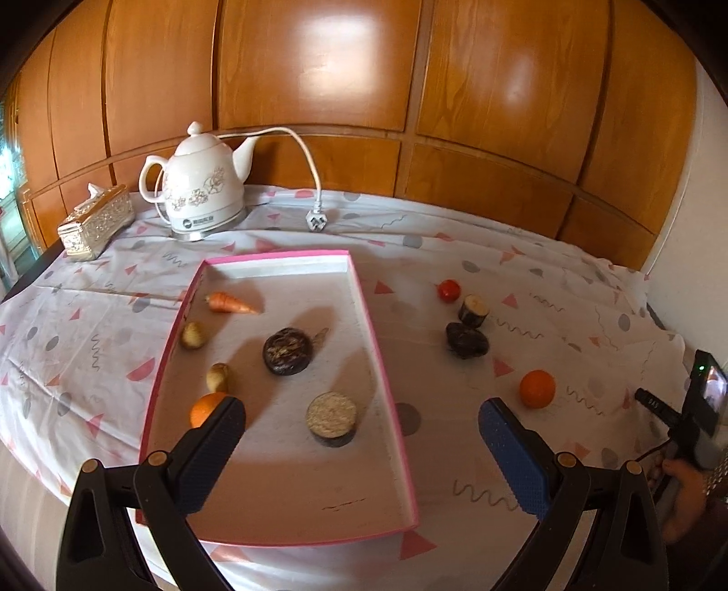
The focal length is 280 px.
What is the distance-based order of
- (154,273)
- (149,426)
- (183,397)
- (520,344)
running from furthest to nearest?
1. (154,273)
2. (520,344)
3. (183,397)
4. (149,426)

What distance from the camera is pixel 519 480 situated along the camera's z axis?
0.067 meters

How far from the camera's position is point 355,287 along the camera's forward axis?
29.7 cm

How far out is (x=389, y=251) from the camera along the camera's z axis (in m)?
0.389

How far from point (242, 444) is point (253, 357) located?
0.084 meters

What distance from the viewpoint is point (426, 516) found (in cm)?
15.7

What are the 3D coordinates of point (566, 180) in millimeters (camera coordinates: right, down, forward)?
(427, -285, 413)

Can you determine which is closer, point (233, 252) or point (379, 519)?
point (379, 519)

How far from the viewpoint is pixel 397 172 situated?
0.475 m

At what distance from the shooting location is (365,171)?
1.550ft

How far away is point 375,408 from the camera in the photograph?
21.7 cm

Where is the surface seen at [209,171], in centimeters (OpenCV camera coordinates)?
(-23.6, -22.5, 34.2)

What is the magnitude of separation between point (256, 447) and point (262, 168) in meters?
0.501

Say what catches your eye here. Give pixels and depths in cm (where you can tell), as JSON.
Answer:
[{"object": "carrot", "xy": [228, 303], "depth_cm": 27.0}, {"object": "tabletop", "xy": [523, 255]}, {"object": "pink tray", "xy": [364, 485], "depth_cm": 17.1}, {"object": "orange", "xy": [205, 408]}]

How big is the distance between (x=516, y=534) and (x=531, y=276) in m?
0.391

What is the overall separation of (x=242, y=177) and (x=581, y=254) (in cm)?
73.3

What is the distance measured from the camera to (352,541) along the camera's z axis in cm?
12.2

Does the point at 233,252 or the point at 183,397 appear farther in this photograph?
the point at 233,252
